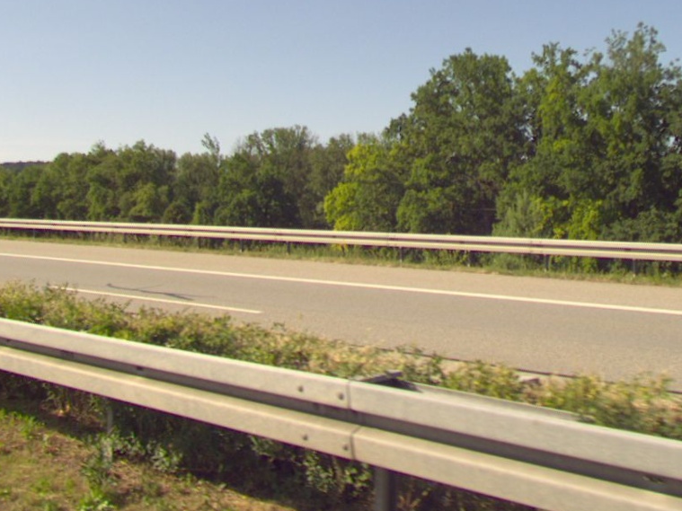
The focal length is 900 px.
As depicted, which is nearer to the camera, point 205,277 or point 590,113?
point 205,277

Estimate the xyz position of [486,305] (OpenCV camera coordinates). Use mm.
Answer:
(2267, 749, 13950)

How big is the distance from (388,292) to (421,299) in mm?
1165

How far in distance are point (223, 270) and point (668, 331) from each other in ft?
38.8

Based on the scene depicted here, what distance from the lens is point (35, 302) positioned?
1533cm

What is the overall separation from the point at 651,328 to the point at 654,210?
208 feet

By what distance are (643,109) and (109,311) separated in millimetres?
69742

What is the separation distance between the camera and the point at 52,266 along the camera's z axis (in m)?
23.0

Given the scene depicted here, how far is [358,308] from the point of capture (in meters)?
14.0

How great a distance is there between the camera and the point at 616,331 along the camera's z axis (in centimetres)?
1116

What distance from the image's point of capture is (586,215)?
3062 inches

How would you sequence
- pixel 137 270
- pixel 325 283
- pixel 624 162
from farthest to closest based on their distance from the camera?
pixel 624 162 → pixel 137 270 → pixel 325 283

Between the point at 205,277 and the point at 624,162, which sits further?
the point at 624,162

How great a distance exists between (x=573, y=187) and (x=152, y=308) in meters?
65.3

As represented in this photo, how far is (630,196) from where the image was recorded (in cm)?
7277

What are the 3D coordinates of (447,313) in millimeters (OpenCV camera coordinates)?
(1562, 811, 13121)

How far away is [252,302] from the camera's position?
1485 cm

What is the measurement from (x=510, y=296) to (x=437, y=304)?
5.59 feet

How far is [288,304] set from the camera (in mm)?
14647

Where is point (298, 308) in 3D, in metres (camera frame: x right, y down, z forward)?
(-0.64, 0.78, 14.05)

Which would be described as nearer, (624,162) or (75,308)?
(75,308)

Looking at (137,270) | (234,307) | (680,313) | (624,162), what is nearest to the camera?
(680,313)

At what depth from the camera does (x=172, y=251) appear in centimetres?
2678
